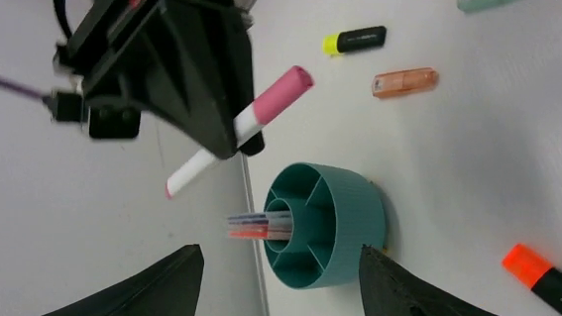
Which of the pink cap at pixel column 296, row 80 or the yellow cap at pixel column 329, row 45 could the wrist camera touch with a shorter straight move?
[a] the pink cap [b] the yellow cap
a
If the pink cap at pixel column 296, row 80 and the yellow cap at pixel column 329, row 45 swapped places, would the pink cap at pixel column 296, row 80 look bigger to the camera afterward?
[a] yes [b] no
b
